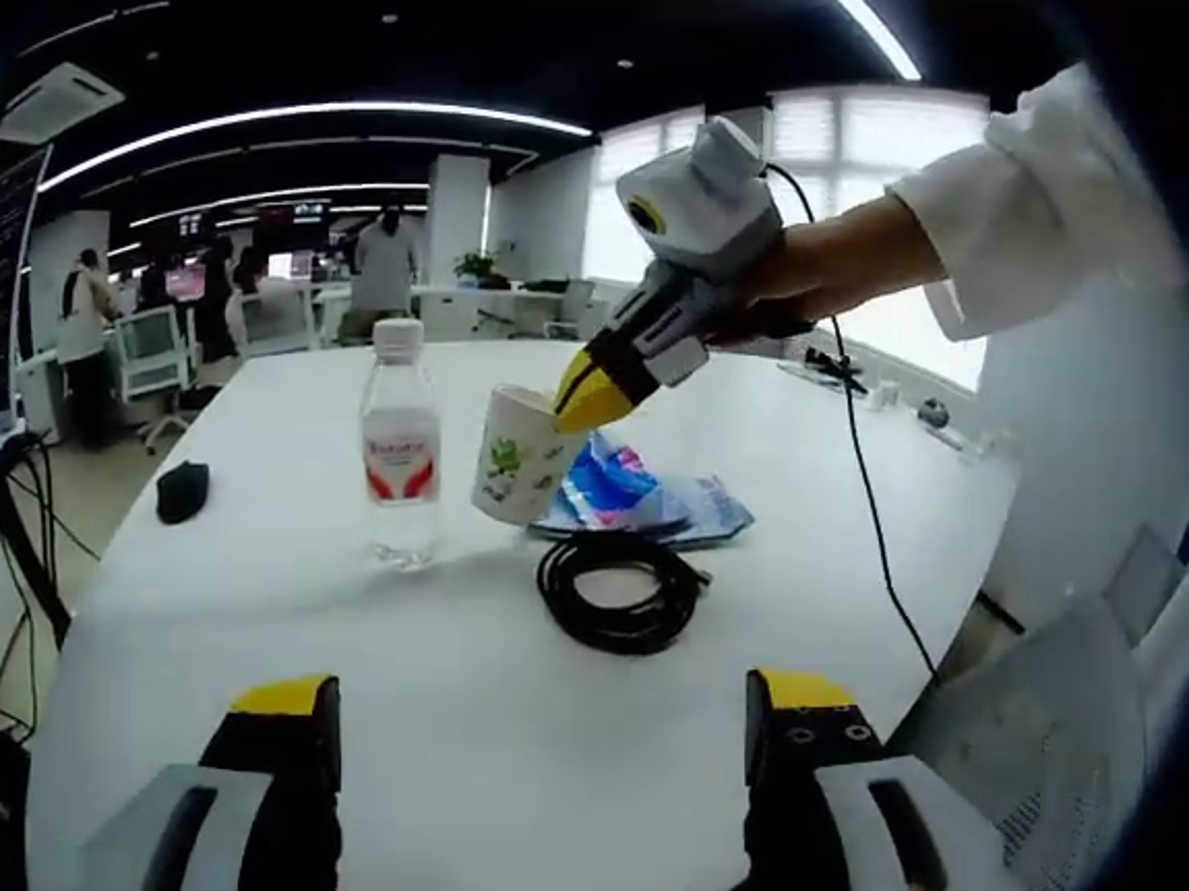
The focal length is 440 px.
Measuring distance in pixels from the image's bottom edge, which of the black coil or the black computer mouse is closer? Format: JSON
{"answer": "the black coil"}
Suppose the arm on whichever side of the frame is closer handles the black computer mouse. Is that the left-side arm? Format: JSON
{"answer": "yes"}
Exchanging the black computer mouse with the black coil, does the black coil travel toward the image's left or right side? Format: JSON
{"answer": "left"}
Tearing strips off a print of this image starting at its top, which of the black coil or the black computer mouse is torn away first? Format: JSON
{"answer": "the black computer mouse"}
